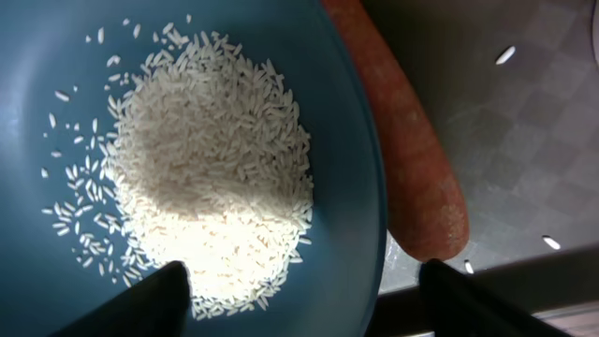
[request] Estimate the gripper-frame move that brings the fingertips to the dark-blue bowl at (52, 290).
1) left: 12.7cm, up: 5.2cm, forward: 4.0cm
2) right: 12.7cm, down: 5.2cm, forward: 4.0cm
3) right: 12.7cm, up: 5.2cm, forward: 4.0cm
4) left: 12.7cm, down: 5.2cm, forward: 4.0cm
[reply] 4
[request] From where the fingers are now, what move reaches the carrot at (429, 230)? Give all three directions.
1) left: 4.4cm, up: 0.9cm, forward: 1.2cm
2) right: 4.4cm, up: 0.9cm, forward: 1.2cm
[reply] 2
